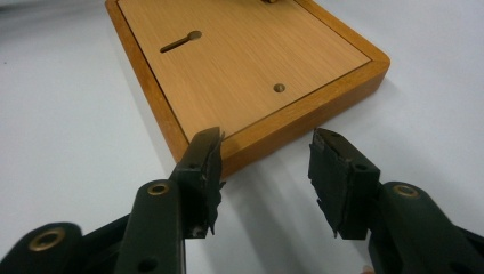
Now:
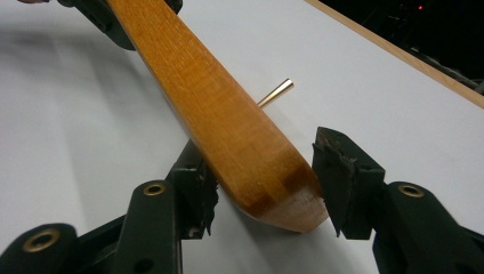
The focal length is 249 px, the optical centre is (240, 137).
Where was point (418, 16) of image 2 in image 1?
out of view
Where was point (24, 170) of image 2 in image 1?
[81, 88]
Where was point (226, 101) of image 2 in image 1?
moved
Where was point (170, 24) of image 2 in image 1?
out of view
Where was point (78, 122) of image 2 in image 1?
[118, 44]
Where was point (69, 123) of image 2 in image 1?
[110, 46]
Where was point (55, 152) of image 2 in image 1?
[102, 71]
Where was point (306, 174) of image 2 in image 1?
on the gripper
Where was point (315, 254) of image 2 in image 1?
[370, 132]
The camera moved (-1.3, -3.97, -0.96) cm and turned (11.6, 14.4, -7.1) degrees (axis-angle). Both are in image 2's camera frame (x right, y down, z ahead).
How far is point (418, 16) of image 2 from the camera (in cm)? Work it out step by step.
Same point in image 1: out of view, so can't triangulate
Depth by eye ≈ 143.7 cm
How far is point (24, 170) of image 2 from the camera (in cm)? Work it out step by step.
Same point in image 1: (81, 88)
Lens distortion: small
Corrected for the turn = (81, 88) rotated by (-11.6, -14.4, 7.1) degrees = (-13, 107)
Disparity in y = 107 - 170 = -63 px
Pixels from centre = 107 - 137 = -30 px
Depth = (focal length * move down - pixels from centre * move ahead) / disparity = (249 * (-3.97) - (-30) * (-0.96)) / (-63) = (-988.53 - 28.8) / (-63) = -1017.33 / (-63) = 16.1 cm
